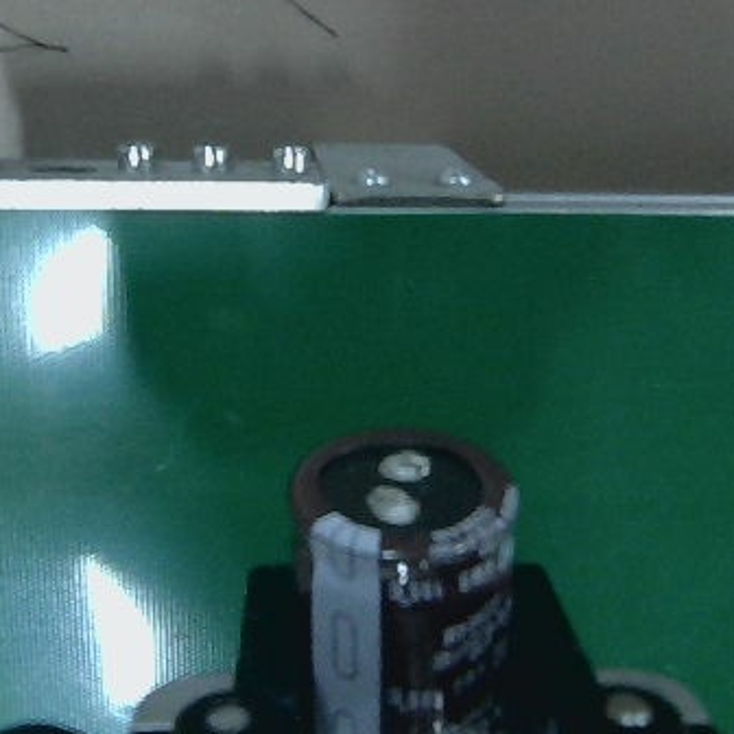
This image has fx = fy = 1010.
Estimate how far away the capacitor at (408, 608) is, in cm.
14.2
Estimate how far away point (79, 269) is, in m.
0.18
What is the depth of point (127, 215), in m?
0.18
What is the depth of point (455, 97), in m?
0.25
